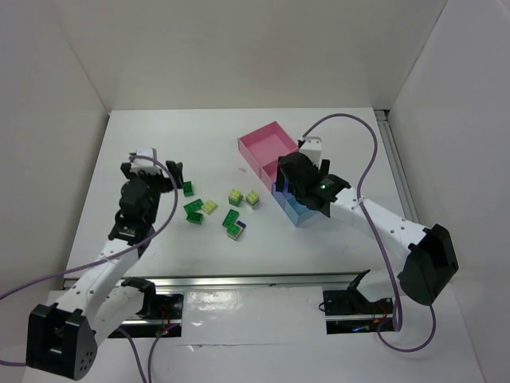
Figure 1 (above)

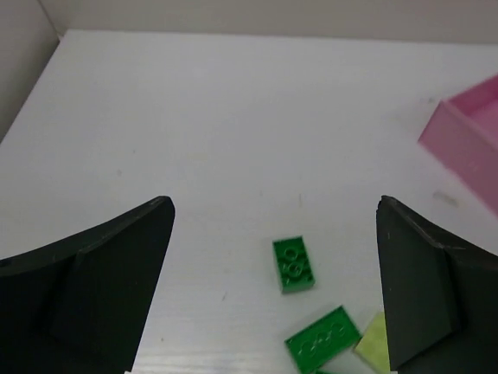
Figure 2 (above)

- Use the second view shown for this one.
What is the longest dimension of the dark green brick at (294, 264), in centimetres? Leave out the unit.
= 5.0
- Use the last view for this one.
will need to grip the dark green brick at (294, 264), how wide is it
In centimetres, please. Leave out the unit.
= 3.0
